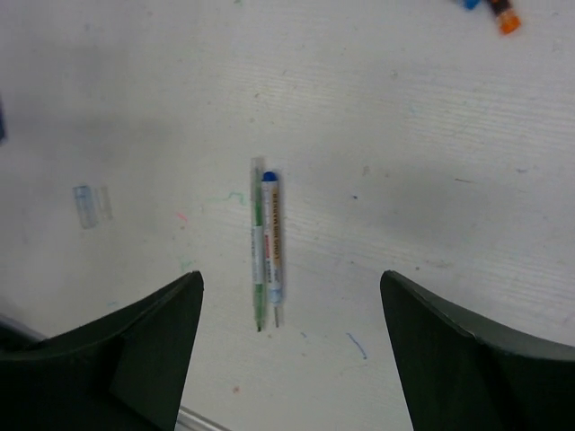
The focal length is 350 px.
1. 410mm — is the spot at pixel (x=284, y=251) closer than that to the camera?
Yes.
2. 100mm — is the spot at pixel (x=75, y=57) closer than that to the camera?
No.
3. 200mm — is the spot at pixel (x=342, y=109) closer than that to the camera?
No.
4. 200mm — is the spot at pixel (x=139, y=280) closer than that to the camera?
No.
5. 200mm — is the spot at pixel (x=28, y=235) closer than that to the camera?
No.
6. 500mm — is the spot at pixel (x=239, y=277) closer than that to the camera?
Yes.
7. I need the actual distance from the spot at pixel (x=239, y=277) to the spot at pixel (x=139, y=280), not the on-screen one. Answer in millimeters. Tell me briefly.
Around 115mm.
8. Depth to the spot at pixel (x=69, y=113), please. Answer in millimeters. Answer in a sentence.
The camera is 345mm from the spot at pixel (x=69, y=113).
